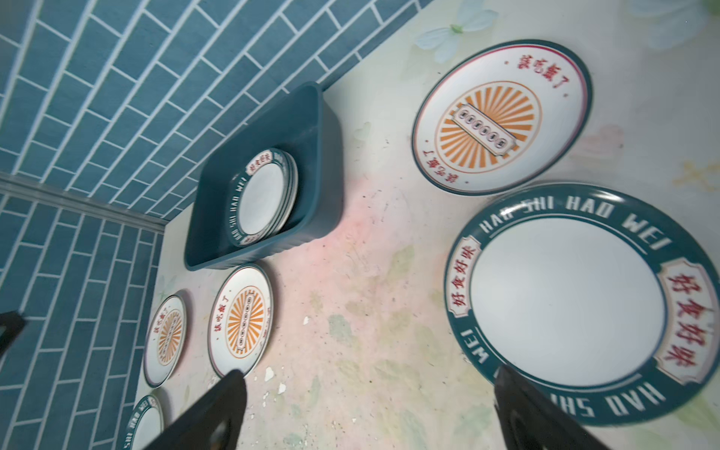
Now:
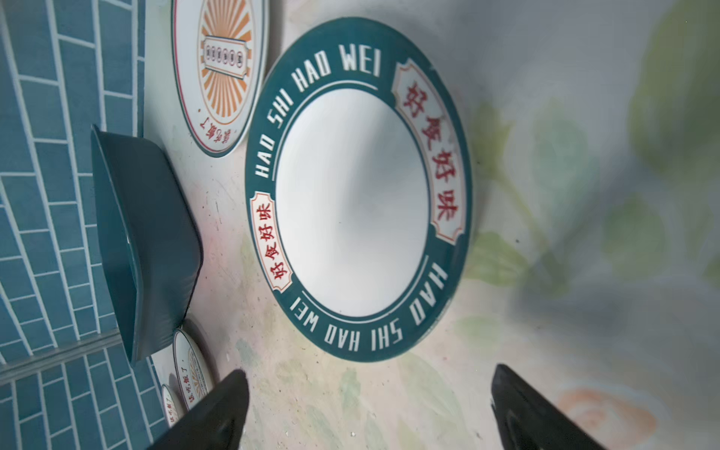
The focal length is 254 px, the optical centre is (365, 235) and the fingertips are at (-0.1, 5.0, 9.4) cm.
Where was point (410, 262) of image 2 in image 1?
[615, 369]
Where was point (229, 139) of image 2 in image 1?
[456, 184]
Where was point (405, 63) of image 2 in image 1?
[692, 263]
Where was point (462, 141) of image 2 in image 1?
out of view
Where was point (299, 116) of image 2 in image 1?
[550, 218]
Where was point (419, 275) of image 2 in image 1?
[625, 382]
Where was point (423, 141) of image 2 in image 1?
[675, 308]
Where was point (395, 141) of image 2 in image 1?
[645, 292]
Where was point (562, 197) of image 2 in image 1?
out of view
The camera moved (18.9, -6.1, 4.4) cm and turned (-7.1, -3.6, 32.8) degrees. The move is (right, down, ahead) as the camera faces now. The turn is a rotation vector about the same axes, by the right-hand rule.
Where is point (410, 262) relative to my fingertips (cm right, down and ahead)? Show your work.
Same point in image 1: (615, 369)
Lens distortion: small
With the camera's turn undone = (615, 369) rotated by (7.1, 3.6, -32.8) degrees = (669, 176)
Parallax in x = 669 - 410 = 259 px
Pixels from centre = 669 - 365 = 304 px
Depth = (focal length · move right - pixels from centre · move ahead) / parallax = (254 · 18.9 - 304 · 4.4) / 259 = (4800.6 - 1337.6) / 259 = 3463 / 259 = 13.4 cm
Right of the camera = (x - centre x) · depth / focal length = (410 - 365) · 13.4 / 254 = 2.4 cm
Down from the camera = (y - centre y) · depth / focal length = (262 - 235) · 13.4 / 254 = 1.4 cm
Offset = (right, down, depth) - fingertips = (2.4, 1.4, 13.4) - (-0.1, 5.0, 9.4) = (2.5, -3.6, 4.0) cm
Would closing now pinch that exact spot? no
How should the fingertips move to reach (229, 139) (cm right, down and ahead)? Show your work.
Same point in image 1: (456, 184)
Lens distortion: small
With the camera's turn undone = (456, 184) rotated by (7.1, 3.6, -32.8) degrees = (424, 101)
Parallax in x = 424 - 229 = 195 px
Pixels from centre = 424 - 365 = 59 px
Depth = (focal length · move right - pixels from centre · move ahead) / parallax = (254 · 18.9 - 59 · 4.4) / 195 = (4800.6 - 259.6) / 195 = 4541 / 195 = 23.3 cm
Right of the camera ≈ -12.6 cm
Down from the camera ≈ -8.2 cm
Offset = (right, down, depth) - fingertips = (-12.6, -8.2, 23.3) - (-0.1, 5.0, 9.4) = (-12.5, -13.2, 13.9) cm
Would closing now pinch that exact spot? no
